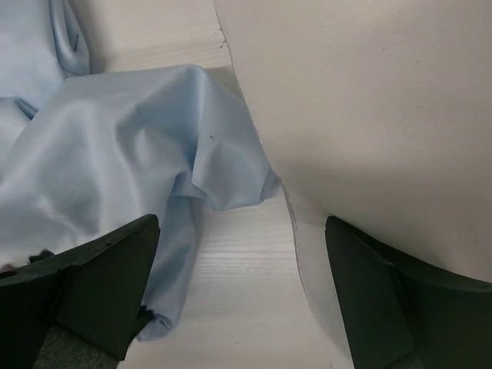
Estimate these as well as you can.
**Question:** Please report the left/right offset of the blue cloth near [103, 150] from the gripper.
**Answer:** Estimate: 10.3cm to the left.

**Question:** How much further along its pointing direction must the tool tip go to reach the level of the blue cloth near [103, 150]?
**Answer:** Around 7.6cm forward.

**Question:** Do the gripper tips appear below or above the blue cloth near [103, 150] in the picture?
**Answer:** In the picture, the gripper tips are below the blue cloth near [103, 150].

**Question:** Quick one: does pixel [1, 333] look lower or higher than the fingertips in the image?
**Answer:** In the image, pixel [1, 333] appears lower than the fingertips.

